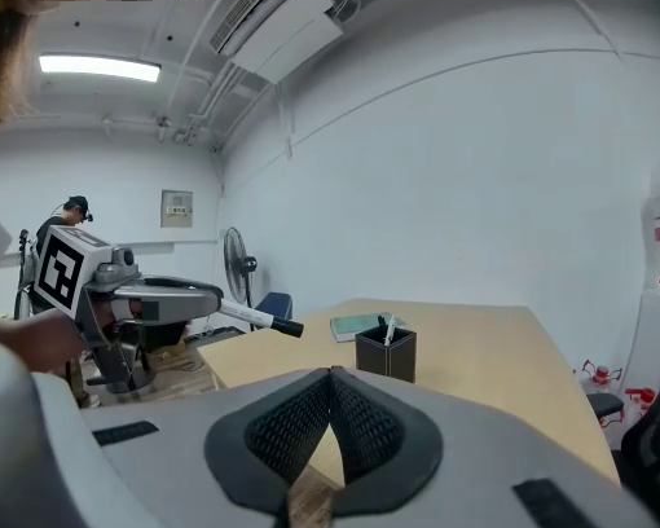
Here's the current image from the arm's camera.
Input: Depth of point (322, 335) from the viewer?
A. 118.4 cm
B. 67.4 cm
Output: B. 67.4 cm
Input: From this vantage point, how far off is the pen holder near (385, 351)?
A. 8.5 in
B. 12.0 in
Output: B. 12.0 in
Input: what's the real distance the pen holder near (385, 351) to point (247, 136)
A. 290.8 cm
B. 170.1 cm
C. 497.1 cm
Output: A. 290.8 cm
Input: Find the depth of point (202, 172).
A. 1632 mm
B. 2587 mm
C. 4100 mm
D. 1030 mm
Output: B. 2587 mm
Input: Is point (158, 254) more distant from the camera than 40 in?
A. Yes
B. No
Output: A. Yes
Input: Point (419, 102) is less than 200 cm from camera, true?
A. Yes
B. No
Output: A. Yes
